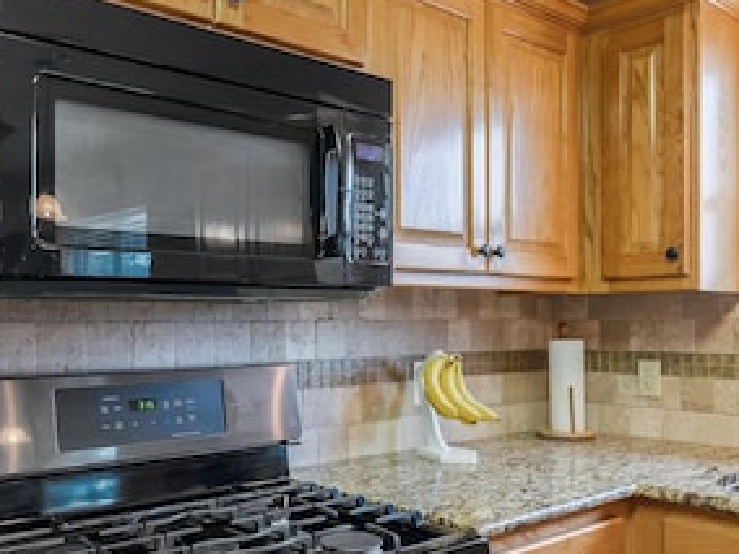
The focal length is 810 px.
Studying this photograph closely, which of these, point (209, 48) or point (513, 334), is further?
point (513, 334)

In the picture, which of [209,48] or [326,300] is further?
[326,300]

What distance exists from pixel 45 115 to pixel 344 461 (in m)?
1.21

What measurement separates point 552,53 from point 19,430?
5.61 feet

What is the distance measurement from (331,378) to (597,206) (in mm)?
927

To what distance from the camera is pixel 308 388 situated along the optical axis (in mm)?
2021

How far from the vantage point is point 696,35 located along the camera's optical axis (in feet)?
7.25

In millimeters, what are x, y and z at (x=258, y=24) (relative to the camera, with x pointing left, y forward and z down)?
(212, 1542, -467)

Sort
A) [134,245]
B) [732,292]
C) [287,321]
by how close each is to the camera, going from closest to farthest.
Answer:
[134,245] < [287,321] < [732,292]

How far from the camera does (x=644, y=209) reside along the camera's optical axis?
228 cm

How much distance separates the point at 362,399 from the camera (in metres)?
2.15

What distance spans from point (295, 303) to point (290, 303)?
22mm

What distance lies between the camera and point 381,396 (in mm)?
2197

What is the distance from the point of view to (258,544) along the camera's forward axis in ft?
4.40

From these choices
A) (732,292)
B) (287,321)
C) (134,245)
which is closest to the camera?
(134,245)

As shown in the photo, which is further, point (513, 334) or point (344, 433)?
point (513, 334)

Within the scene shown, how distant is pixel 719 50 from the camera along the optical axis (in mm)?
2286

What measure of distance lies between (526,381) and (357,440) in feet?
2.49

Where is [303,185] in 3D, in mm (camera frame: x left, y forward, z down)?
(130, 1542, -168)

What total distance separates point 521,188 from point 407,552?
117cm

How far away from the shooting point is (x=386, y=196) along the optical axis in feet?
5.45

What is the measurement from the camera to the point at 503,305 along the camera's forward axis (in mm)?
2608

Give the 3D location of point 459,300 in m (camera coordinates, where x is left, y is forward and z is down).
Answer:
(-0.26, 2.45, 0.08)
